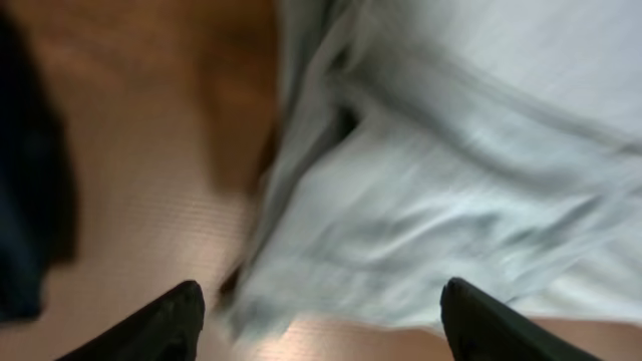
finger alignment to the navy garment located at x=36, y=185 - 11 cm left, 2 cm up.
remaining stroke from the fingertips to the navy garment located at x=36, y=185 - 4 cm.
